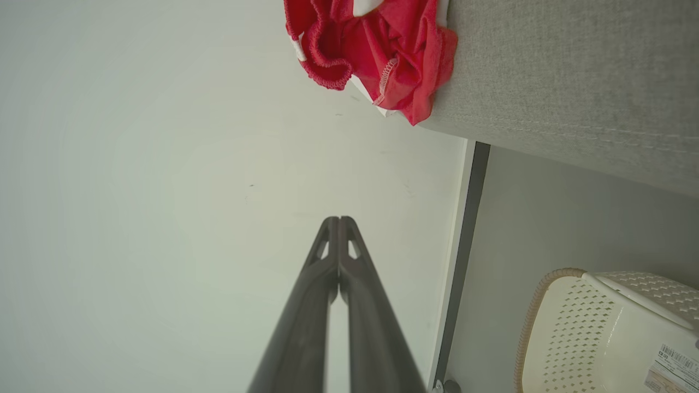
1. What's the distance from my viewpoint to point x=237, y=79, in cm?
52.3 centimetres
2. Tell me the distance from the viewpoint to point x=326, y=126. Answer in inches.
23.0 inches
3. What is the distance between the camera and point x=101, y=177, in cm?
56.1 centimetres
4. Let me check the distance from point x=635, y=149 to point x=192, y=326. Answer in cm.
94.7 centimetres
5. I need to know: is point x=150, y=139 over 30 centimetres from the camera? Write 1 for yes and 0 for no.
1
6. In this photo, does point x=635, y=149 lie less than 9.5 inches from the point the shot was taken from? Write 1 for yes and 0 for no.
1
